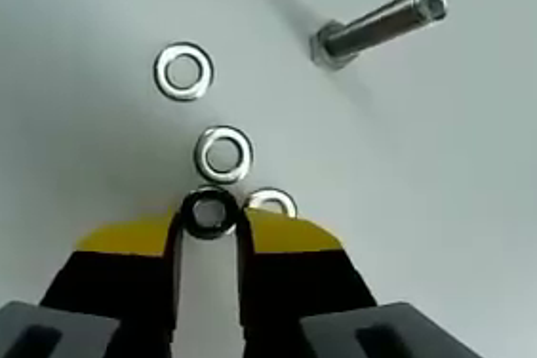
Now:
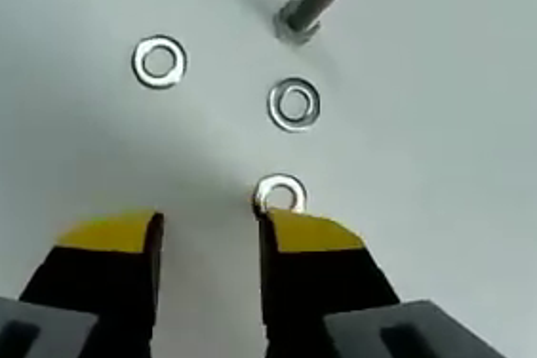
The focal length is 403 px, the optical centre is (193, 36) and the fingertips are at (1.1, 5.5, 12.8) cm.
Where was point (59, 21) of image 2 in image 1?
[78, 14]
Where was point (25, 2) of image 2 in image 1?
out of view
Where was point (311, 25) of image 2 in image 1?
[351, 54]
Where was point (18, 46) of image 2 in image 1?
[29, 36]
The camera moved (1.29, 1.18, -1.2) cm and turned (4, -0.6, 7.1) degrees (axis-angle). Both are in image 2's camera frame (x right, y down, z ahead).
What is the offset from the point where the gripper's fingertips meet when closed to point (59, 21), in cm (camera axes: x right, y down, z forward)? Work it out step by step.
Same point in image 1: (78, 14)
Lens distortion: small
With the camera's turn undone = (78, 14) rotated by (-4, 0.6, -7.1) degrees = (82, 56)
Shift in y = 56 - 21 = 35 px
Pixels from centre = 56 - 36 = 20 px
Depth = (focal length * move down - pixels from centre * move ahead) / shift = (403 * 1.18 - 20 * (-1.2)) / 35 = (475.54 - (-24)) / 35 = 499.54 / 35 = 14.3 cm
Right of the camera = (x - centre x) * depth / focal length = (59 - 193) * 14.3 / 403 = -4.8 cm
Down from the camera = (y - centre y) * depth / focal length = (21 - 36) * 14.3 / 403 = -0.5 cm
From the fingertips = (right, down, depth) - fingertips = (-4.8, -0.5, 14.3) - (1.1, 5.5, 12.8) = (-5.9, -6.0, 1.5) cm
Is that point where the fingertips would close? no
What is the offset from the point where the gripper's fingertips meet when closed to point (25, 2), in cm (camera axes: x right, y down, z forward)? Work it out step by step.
Same point in image 1: out of view, so can't triangulate
Depth: about 15.0 cm
Right of the camera: about -6.7 cm
Down from the camera: about -1.3 cm
From the fingertips = (right, down, depth) - fingertips = (-6.7, -1.3, 15.0) - (1.1, 5.5, 12.8) = (-7.8, -6.8, 2.2) cm
Is that point where the fingertips would close? no
